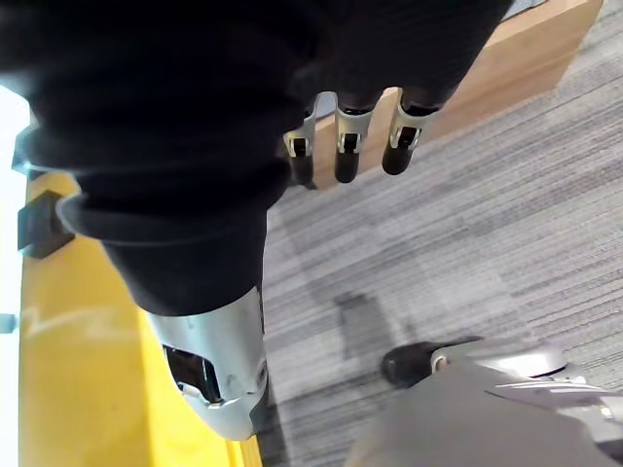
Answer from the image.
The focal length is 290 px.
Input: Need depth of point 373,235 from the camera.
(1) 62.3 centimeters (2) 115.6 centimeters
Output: (1) 62.3 centimeters
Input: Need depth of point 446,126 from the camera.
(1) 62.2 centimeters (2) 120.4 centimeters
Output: (1) 62.2 centimeters
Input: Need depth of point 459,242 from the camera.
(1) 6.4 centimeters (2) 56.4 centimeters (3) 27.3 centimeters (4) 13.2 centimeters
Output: (2) 56.4 centimeters
